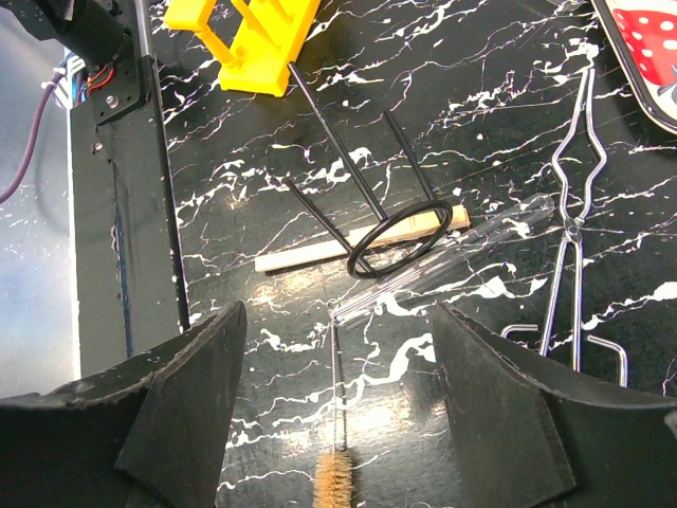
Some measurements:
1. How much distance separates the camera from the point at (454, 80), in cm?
approx. 34.7cm
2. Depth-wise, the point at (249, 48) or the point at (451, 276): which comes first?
the point at (451, 276)
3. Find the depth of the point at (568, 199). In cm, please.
approx. 29.3cm
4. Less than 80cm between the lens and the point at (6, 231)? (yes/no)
yes
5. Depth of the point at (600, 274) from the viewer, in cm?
approx. 27.4cm
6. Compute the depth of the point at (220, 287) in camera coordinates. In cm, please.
approx. 37.2cm
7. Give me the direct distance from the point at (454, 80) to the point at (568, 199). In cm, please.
approx. 13.7cm
